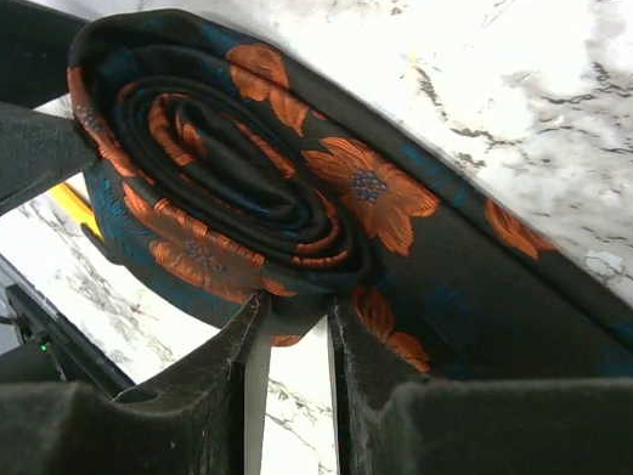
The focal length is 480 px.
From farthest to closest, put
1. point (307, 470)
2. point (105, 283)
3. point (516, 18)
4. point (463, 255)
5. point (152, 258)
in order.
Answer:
point (105, 283) → point (307, 470) → point (152, 258) → point (463, 255) → point (516, 18)

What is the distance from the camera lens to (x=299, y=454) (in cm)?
22.1

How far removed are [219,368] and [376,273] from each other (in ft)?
0.21

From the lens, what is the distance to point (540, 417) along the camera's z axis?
0.03m

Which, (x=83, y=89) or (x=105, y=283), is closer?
(x=83, y=89)

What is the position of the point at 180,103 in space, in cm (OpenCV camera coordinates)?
(-3.9, -3.8, 13.7)

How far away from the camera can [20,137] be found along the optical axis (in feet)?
0.39

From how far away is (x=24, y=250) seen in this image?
0.39 metres

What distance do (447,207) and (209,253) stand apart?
0.07 m

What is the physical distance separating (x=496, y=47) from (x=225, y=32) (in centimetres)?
8.0

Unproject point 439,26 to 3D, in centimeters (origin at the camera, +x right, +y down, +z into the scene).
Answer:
(2.9, -5.0, 11.1)

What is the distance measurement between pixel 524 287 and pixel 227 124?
9.2 centimetres

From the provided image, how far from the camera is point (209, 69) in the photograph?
14.3 centimetres

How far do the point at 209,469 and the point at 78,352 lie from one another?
36.6cm

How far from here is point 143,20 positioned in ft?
0.46

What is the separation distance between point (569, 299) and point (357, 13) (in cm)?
8.8

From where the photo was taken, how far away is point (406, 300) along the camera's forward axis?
5.32 inches

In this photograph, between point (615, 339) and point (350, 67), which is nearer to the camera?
point (615, 339)

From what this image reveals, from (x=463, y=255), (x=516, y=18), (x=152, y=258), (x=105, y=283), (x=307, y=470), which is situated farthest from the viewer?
(x=105, y=283)

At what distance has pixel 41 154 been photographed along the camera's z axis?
12.1cm

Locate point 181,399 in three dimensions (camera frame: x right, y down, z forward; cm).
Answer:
(-2.0, 2.4, 7.0)

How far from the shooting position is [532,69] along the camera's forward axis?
0.10 meters

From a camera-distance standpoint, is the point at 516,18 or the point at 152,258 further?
the point at 152,258
